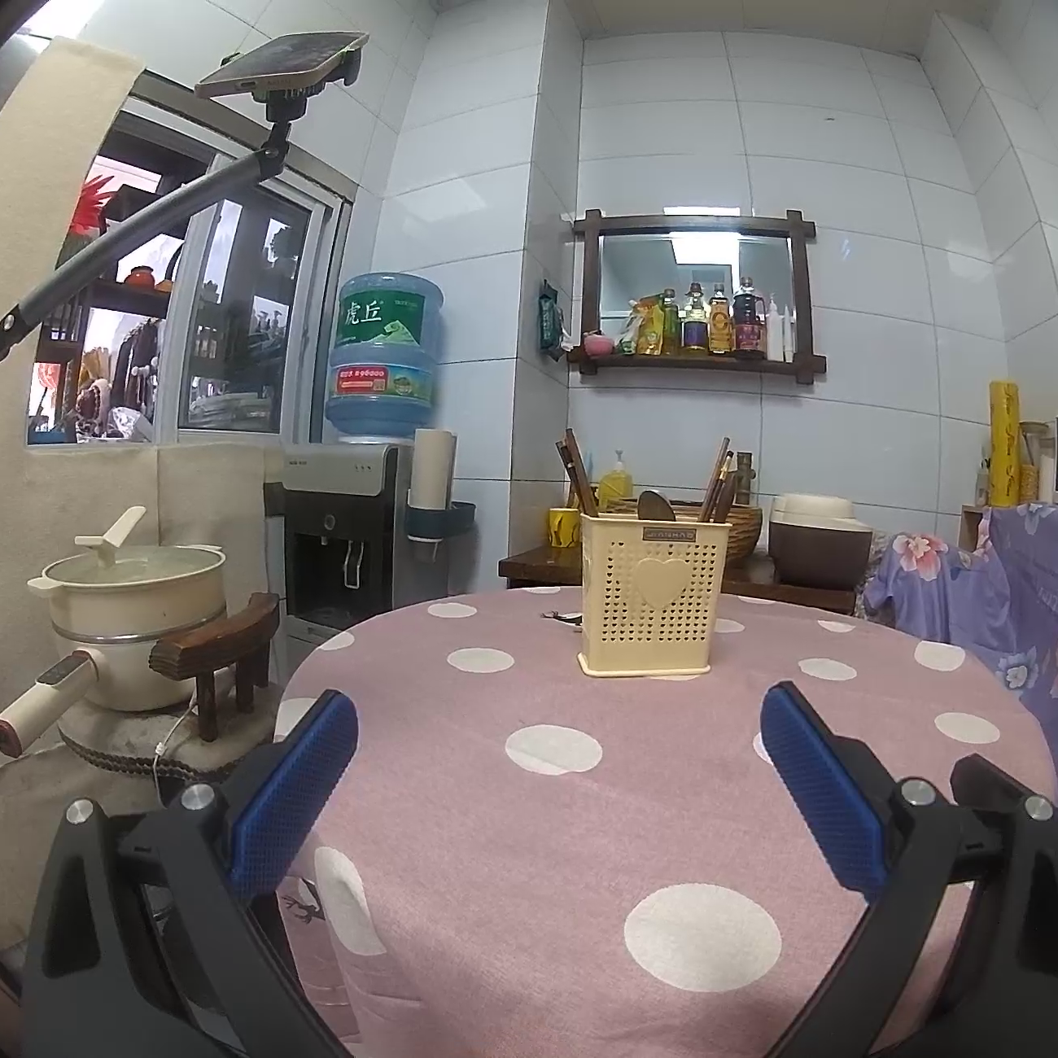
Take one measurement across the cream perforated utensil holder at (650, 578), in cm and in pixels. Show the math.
True size ~ 13.6 cm
Edges: (582, 595), (716, 598)
Size in pixels = sqrt((716 - 582)**2 + (598 - 595)**2) = 134 px
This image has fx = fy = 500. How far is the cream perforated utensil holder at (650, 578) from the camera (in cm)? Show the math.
Distance = focal length * true size / size in pixels = 500 * 13.6 / 134 = 50.7 cm
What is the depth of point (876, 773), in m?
0.070
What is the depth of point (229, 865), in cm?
5.3
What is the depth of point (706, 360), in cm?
130.9
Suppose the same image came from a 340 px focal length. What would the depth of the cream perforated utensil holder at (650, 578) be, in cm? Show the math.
Distance = focal length * true size / size in pixels = 340 * 13.6 / 134 = 34.5 cm
